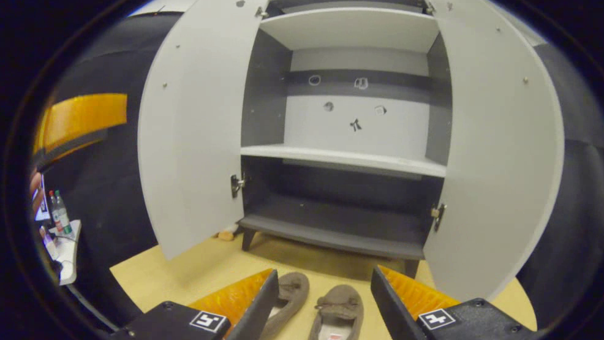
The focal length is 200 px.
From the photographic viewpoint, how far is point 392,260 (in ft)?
1.518

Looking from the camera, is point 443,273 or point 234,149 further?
point 234,149

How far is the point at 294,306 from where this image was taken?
0.863 feet

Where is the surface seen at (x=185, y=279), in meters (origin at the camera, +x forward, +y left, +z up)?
(0.360, 0.309, -0.297)

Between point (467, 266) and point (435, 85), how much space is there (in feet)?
1.728

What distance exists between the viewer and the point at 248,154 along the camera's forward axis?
1.540 feet

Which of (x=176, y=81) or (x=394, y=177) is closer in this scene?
(x=176, y=81)

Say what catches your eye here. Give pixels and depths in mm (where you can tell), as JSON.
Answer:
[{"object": "floor", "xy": [184, 275], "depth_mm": 373}, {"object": "cabinet", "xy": [349, 152]}]

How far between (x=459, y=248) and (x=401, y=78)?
1.958 ft

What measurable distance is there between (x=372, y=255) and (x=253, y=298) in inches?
19.87

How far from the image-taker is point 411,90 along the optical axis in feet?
1.721

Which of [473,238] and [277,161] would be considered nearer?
[473,238]

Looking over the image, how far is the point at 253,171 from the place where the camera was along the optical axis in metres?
0.549

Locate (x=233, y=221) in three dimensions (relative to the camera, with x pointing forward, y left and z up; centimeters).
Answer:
(46.5, 17.8, -14.4)

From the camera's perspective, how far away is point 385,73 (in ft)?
1.794

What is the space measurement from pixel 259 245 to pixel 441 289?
0.513m

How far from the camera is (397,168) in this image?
0.328 m

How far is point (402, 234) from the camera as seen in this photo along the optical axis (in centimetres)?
40.1
